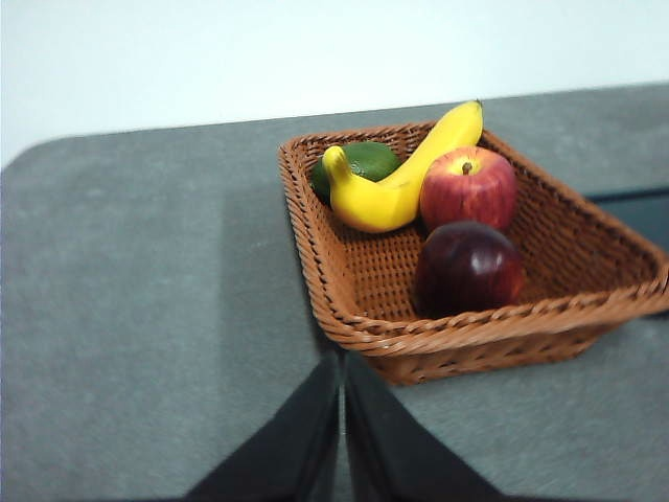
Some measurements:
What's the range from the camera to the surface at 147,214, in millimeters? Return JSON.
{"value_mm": 451}
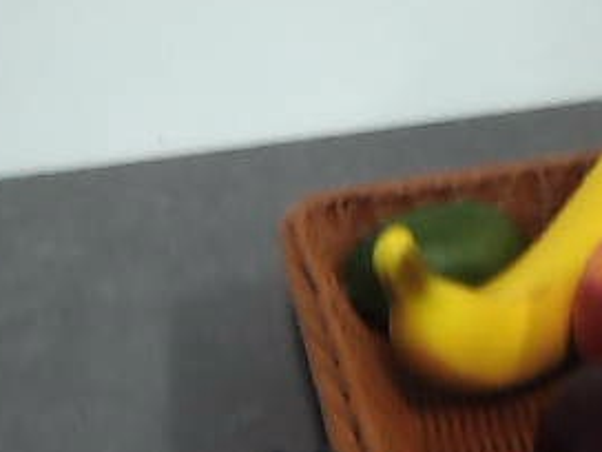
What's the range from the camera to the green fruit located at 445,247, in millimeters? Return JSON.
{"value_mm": 426}
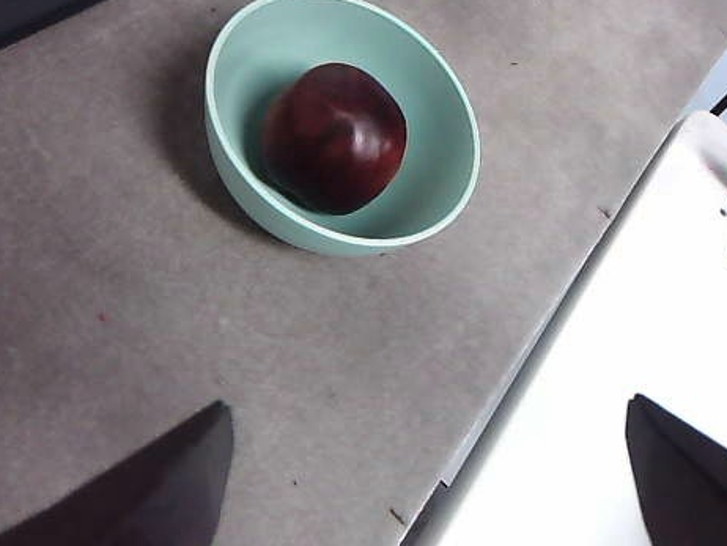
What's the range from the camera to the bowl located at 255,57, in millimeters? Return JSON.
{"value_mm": 316}
